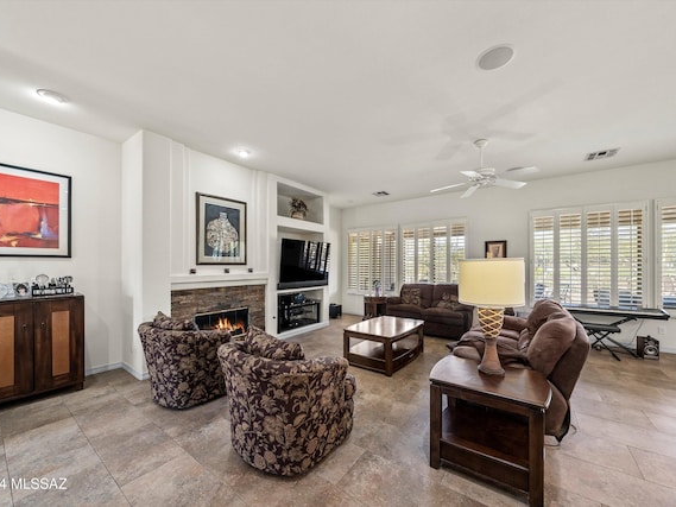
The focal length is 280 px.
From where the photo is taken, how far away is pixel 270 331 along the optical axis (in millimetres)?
5059

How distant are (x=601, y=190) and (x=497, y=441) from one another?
5139 mm

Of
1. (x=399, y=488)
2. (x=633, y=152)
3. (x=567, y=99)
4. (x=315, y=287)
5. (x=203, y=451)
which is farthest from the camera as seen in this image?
(x=315, y=287)

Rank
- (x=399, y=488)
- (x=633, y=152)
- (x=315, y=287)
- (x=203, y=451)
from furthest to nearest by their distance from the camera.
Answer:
(x=315, y=287), (x=633, y=152), (x=203, y=451), (x=399, y=488)

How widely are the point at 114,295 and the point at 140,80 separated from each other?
2753 millimetres

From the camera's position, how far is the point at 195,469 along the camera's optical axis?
196 cm

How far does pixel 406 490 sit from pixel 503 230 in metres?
5.30

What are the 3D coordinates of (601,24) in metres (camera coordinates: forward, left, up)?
(1.81, -1.76, 1.53)

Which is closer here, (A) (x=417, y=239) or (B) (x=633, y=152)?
(B) (x=633, y=152)

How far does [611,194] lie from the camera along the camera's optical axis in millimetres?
4692

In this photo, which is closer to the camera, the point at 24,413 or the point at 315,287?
the point at 24,413

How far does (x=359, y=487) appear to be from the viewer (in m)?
1.78

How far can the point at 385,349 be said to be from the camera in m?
3.51

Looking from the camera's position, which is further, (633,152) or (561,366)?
(633,152)

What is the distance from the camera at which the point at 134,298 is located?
139 inches

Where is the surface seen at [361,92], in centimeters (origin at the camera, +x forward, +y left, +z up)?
(260, -23, 152)

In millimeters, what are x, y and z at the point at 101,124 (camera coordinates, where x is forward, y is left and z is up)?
(3352, 2794, 1537)

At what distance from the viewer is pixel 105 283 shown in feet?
12.2

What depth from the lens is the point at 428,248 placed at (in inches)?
258

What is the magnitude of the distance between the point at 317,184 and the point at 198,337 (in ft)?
12.7

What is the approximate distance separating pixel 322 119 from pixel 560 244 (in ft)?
16.1

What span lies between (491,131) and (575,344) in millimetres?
2533

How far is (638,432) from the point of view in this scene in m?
2.29
